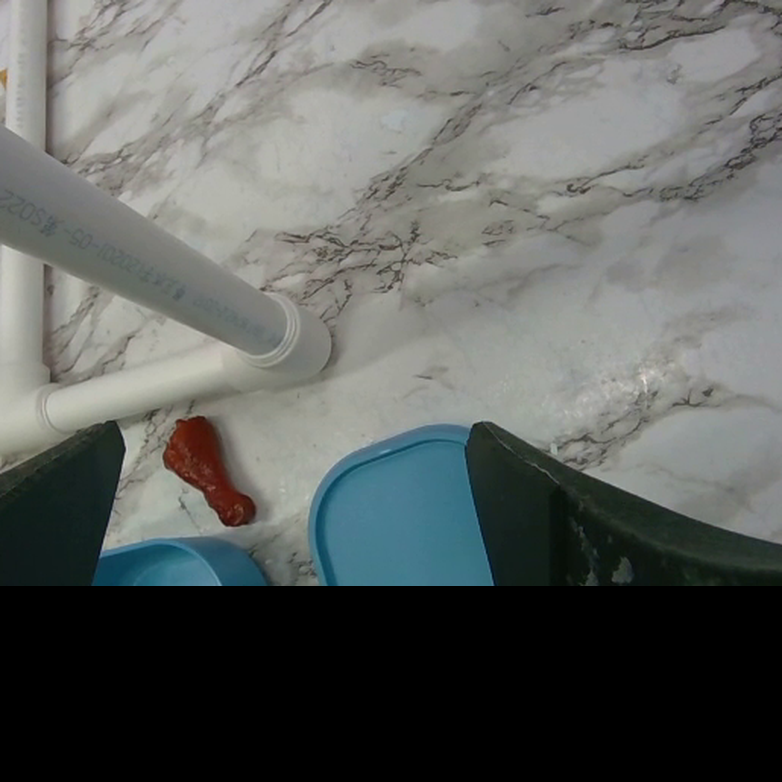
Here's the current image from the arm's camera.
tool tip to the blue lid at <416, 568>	13.3 cm
